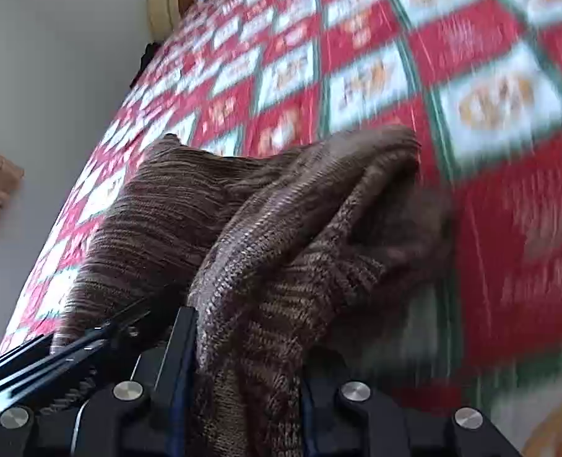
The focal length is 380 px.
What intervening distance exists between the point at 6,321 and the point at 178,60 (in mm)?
1235

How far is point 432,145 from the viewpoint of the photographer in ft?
0.686

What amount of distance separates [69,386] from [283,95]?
0.343 m

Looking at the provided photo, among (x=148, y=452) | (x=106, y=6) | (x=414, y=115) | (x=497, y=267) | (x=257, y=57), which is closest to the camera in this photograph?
(x=148, y=452)

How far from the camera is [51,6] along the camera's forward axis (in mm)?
1613

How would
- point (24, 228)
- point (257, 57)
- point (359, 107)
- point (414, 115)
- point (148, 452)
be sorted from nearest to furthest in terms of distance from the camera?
1. point (148, 452)
2. point (414, 115)
3. point (359, 107)
4. point (257, 57)
5. point (24, 228)

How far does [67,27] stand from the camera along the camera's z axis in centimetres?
173.2

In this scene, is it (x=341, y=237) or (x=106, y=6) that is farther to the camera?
(x=106, y=6)

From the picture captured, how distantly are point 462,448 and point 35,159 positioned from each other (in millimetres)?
1905

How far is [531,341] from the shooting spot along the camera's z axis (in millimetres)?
116

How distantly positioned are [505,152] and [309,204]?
0.120m

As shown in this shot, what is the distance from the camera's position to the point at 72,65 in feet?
5.883

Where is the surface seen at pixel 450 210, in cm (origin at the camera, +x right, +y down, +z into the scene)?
(7.7, -0.8, 16.0)

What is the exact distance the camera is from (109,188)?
61.6 centimetres

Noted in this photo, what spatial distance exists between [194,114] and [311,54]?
20.0 centimetres

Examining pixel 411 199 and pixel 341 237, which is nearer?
pixel 341 237

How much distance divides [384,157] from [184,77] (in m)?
0.733

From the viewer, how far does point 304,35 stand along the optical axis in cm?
43.0

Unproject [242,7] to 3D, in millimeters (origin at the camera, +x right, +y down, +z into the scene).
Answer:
(-76, -502, 760)

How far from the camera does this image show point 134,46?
1838mm

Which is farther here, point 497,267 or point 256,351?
point 497,267

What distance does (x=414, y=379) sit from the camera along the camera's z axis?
0.138m

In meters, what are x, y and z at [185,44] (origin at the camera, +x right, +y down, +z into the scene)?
(-0.256, -0.515, 0.953)
